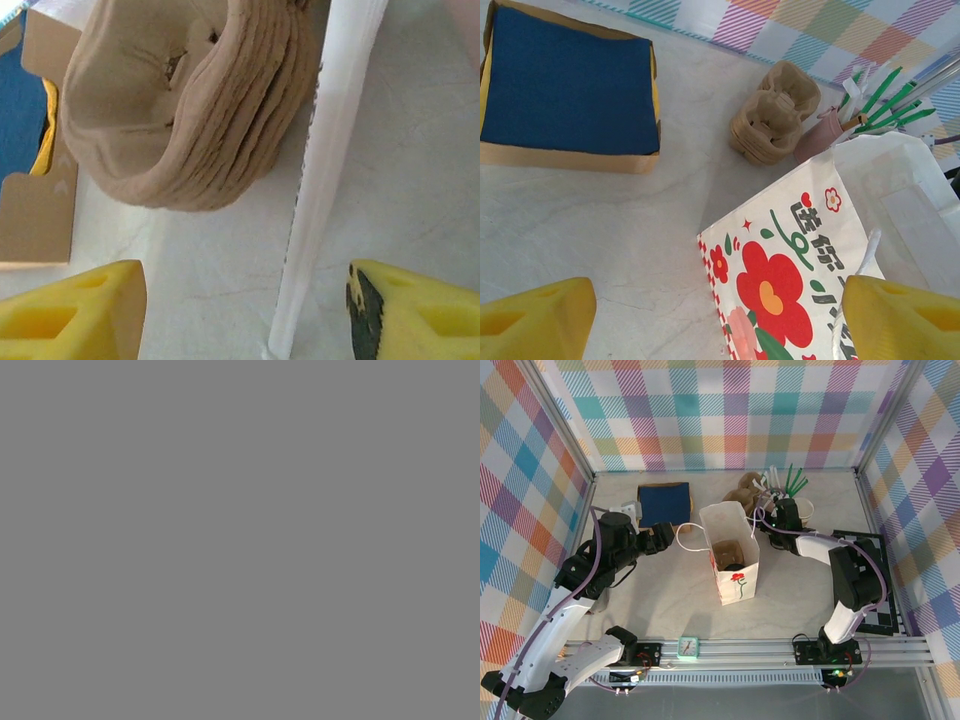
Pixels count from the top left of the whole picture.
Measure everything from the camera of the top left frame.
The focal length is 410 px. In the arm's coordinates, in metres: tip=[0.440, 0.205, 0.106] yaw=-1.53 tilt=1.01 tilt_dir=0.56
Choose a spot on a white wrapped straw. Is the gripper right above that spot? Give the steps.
White wrapped straw: pixel (326, 137)
Spot straight below the gripper: (388, 281)
Offset right in the picture ~ 0.021 m, after correcting for the viewing angle (in raw pixels, the point is left of the landing spot)
Offset up in the picture ~ 0.032 m
Picture right, in the arm's axes = (cos(yaw), sin(yaw)) = (cos(-1.53), sin(-1.53)) = (0.041, -0.999)
Picture up, in the arm's axes = (-sin(yaw), cos(yaw)) = (0.999, 0.041)
Move = offset right * picture right + offset up * picture up = 0.021 * (0.041, -0.999) + 0.032 * (0.999, 0.041) = (0.033, -0.020) m
Target = tip + move = (0.440, 0.205) + (0.033, -0.020) = (0.473, 0.185) m
Length of the move = sqrt(0.033**2 + (-0.020)**2) = 0.039 m
Lined up (within 0.02 m)? 0.039 >= 0.02, so no
